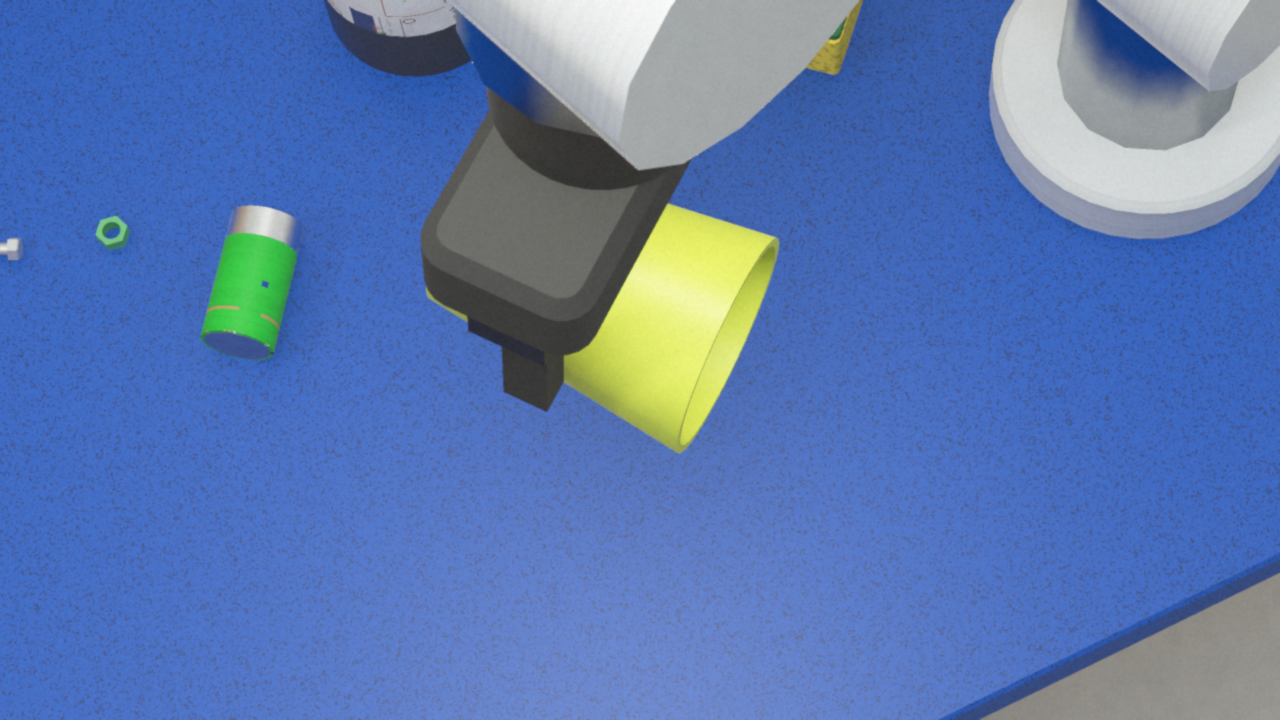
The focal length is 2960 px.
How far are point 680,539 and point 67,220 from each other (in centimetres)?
32.0

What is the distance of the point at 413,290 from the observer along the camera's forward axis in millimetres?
1327

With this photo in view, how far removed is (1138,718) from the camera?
186.1 cm

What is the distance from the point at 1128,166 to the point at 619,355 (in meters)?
0.431

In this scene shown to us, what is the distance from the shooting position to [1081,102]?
128.8cm

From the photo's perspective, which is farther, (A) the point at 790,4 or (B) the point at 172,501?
(B) the point at 172,501

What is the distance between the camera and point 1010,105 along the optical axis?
1306 millimetres

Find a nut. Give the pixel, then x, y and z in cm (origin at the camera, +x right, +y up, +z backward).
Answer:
(109, 225), at (-24.1, 6.1, -134.3)

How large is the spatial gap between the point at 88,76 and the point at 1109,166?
1.547ft

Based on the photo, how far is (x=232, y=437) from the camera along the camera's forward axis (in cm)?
130.6

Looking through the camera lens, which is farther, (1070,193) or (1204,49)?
(1070,193)

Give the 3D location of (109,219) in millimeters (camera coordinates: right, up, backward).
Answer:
(-240, 64, -1340)

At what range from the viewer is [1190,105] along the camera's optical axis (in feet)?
4.127

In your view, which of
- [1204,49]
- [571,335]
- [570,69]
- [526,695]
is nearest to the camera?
[570,69]

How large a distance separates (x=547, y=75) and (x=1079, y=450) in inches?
24.53

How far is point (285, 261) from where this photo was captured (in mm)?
1308

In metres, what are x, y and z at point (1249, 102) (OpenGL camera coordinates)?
(0.268, 0.113, -1.300)

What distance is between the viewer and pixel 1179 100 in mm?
1249
